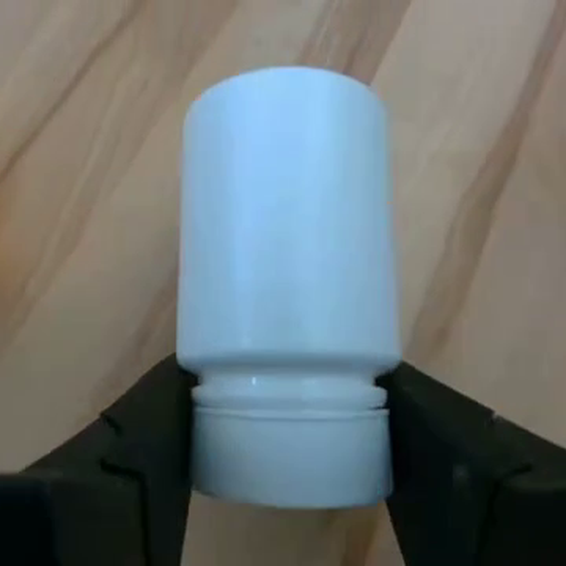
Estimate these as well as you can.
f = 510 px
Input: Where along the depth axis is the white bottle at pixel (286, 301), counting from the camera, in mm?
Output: 83
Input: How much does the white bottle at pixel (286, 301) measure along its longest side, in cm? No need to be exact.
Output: 7
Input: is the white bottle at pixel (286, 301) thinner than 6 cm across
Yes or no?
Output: yes
